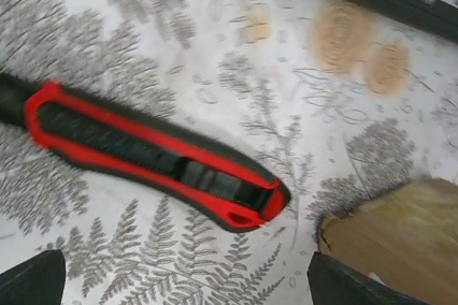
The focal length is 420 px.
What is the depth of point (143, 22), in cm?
18.0
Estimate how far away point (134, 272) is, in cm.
23.6
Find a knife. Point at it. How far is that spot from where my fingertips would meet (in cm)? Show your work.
Where the fingertips would meet: at (186, 263), depth ≈ 14.9 cm
Knife: at (99, 135), depth ≈ 18.2 cm
Ahead = object depth - fingertip depth = 18.2 - 14.9 = 3.3 cm
Right of the fingertips ≈ -3.8 cm
Down from the fingertips ≈ -5.1 cm
Distance = sqrt(ahead^2 + right^2 + down^2) = sqrt(3.3^2 + (-3.8)^2 + (-5.1)^2) = 7.2 cm
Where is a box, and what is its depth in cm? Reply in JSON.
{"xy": [439, 243], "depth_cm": 22.5}
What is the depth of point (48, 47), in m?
0.171
